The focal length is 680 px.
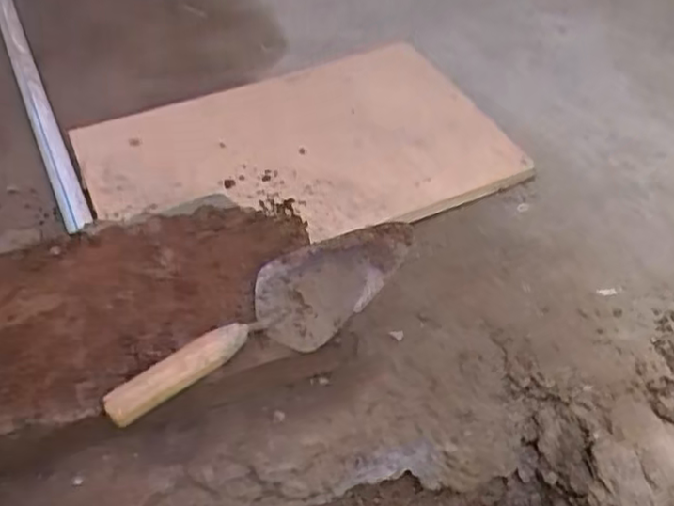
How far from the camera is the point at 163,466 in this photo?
0.62 metres

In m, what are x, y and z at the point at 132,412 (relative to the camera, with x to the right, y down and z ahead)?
(-0.168, 0.131, 0.560)

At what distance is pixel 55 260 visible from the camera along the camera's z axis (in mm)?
629

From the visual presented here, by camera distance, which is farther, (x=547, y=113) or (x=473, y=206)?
(x=547, y=113)

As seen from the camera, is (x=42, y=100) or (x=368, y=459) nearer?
(x=368, y=459)

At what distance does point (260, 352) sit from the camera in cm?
61.9

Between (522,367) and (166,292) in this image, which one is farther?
(522,367)

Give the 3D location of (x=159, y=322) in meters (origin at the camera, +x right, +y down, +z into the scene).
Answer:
(-0.159, 0.062, 0.612)

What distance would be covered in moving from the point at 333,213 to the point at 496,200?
8.47 inches

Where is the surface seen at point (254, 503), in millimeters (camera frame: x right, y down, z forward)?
(-80, 243, 660)

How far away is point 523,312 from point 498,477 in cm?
18.5

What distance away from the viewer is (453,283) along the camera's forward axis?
31.29 inches

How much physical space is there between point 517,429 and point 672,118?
1.827ft

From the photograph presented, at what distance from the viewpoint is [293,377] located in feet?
2.13

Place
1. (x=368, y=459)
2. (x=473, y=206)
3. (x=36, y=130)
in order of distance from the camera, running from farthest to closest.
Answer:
1. (x=473, y=206)
2. (x=36, y=130)
3. (x=368, y=459)

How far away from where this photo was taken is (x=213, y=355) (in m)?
0.57

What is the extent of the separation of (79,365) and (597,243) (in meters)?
0.59

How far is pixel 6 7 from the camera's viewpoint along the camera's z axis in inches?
33.28

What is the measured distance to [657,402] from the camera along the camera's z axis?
0.67 metres

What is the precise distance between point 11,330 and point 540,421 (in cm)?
53.5

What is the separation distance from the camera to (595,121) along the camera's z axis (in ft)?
3.27

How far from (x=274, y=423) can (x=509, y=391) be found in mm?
258

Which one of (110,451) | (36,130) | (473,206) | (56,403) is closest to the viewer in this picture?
(56,403)
